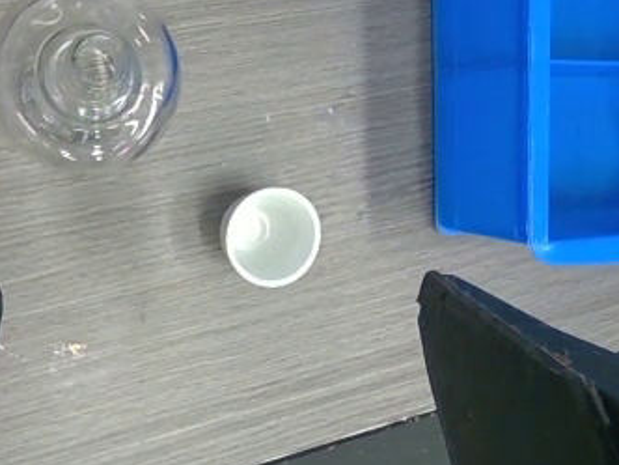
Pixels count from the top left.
Is the small white dish at (x=269, y=226) sitting left or right of the fingertips? Answer: right
What's the distance from my viewpoint to the small white dish at (x=269, y=226)? No need to be exact. Write numbers in words. Answer: thirty-five centimetres
